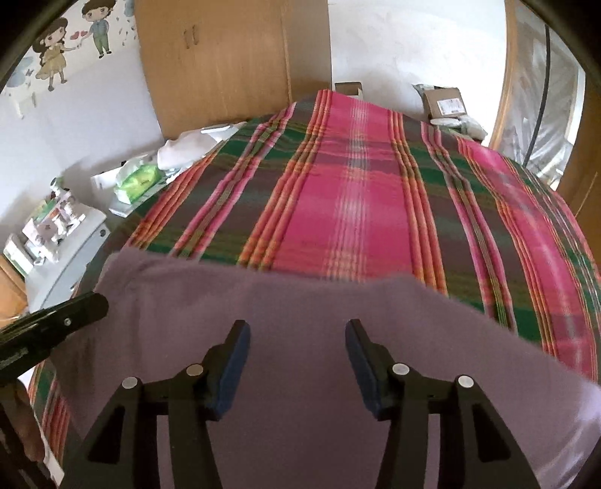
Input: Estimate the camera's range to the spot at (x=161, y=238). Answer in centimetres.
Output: 21.3 centimetres.
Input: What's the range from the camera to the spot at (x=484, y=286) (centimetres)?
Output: 14.9 centimetres.
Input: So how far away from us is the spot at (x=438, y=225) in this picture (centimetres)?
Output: 19.4 centimetres.
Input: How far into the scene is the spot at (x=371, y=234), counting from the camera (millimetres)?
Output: 192 millimetres.
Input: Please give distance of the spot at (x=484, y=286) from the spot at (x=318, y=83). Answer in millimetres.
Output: 1116 millimetres.
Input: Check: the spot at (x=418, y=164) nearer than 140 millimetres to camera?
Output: No.
